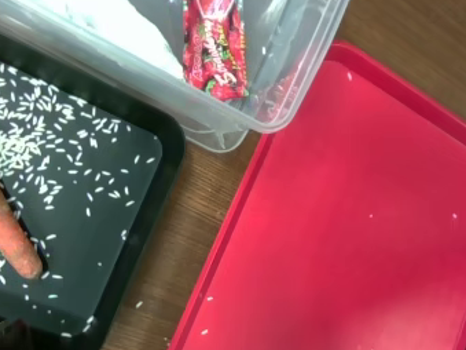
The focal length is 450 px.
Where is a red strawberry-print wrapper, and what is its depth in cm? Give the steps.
Position in the image: (213, 59)
Edges: (182, 18), (240, 17)
Size in the image = √((240 - 182)² + (18 - 17)²) = 58 px
Physical size ≈ 4.7 cm
Distance from the camera = focal length · physical size / size in the image = 450 · 4.7 / 58 = 36.5 cm
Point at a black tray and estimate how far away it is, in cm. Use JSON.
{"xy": [94, 256], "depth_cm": 33.4}
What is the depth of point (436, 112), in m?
0.441
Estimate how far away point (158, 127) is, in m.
0.340
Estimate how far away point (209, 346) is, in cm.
36.5
